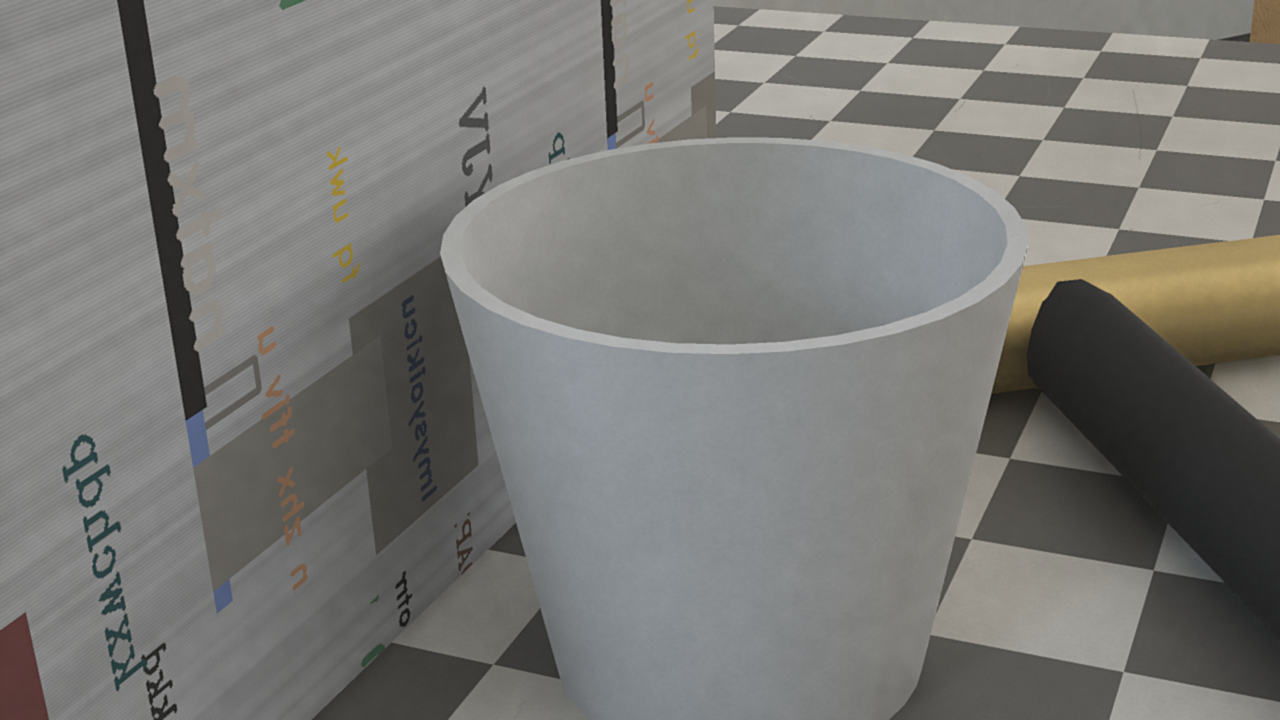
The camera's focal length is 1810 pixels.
The picture puts the cup at (x=737, y=457) at a depth of 24.7 centimetres.
The picture puts the point at (x=718, y=88) at a depth of 60.6 centimetres.
The picture puts the point at (x=5, y=311) at a depth of 22.0 centimetres.
